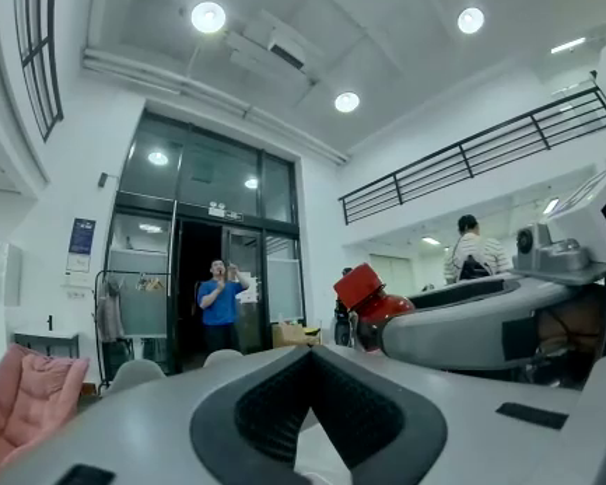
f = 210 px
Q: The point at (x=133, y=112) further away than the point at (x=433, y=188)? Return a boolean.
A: False
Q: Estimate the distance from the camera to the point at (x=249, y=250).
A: 3.93 metres.
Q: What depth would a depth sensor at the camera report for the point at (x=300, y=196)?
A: 4.83 metres.
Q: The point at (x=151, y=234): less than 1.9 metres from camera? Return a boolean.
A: False
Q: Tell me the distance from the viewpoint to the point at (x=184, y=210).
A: 3.17 metres.
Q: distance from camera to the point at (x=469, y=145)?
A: 3.22 metres.
